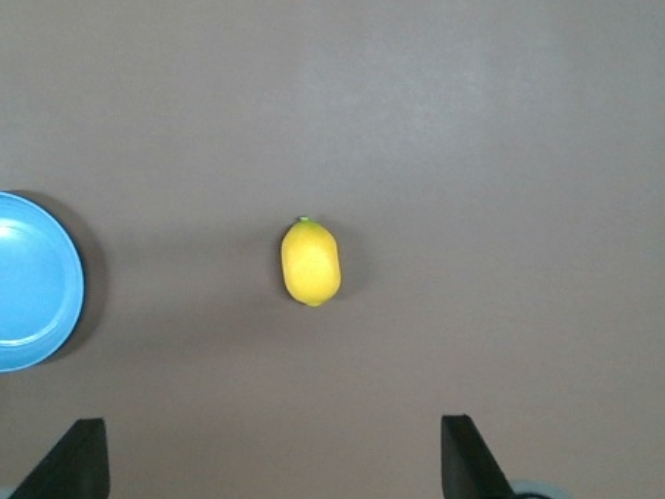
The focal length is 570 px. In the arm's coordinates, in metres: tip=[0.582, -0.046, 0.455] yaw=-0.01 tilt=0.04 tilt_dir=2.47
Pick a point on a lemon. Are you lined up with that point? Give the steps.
Lemon: pixel (307, 248)
Spot straight below the gripper: (312, 241)
Error right in the image ~ -0.005 m
Error up in the image ~ -0.007 m
Image right, in the arm's axes = (cos(yaw), sin(yaw)) = (cos(-0.01), sin(-0.01)) = (1.000, -0.010)
Image up, in the arm's axes = (-sin(yaw), cos(yaw)) = (0.010, 1.000)
Move = error right * image right + error up * image up = -0.005 * (1.000, -0.010) + (-0.007) * (0.010, 1.000) = (-0.005, -0.007) m
Target = tip + move = (0.582, -0.046) + (-0.005, -0.007) = (0.577, -0.053) m
Distance to move = sqrt((-0.005)**2 + (-0.007)**2) = 0.009 m
Lined up (within 0.02 m)? 0.009 < 0.02, so yes
